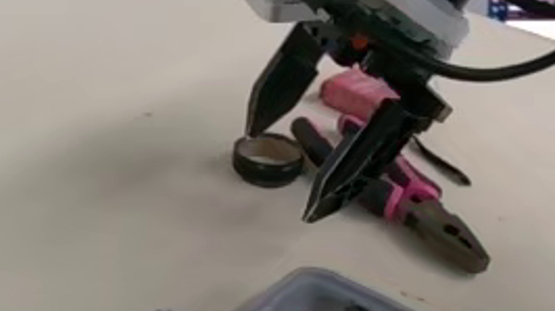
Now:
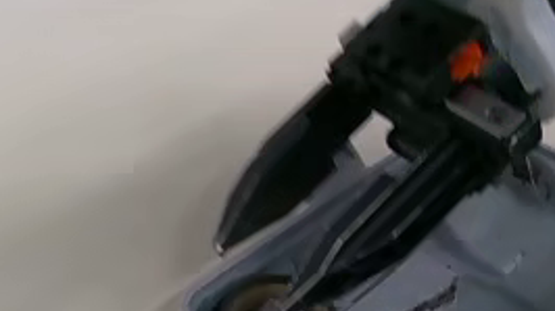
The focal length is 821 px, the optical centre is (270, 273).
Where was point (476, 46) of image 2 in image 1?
moved
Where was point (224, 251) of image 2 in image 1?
out of view
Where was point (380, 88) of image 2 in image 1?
moved
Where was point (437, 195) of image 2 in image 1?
moved
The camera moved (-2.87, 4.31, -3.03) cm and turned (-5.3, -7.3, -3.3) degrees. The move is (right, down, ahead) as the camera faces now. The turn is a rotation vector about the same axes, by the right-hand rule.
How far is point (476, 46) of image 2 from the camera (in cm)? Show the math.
In image 1: it moved, so can't triangulate
Estimated depth ≈ 25.5 cm
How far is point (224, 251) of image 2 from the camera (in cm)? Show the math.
In image 1: out of view, so can't triangulate
Estimated depth ≈ 30.5 cm
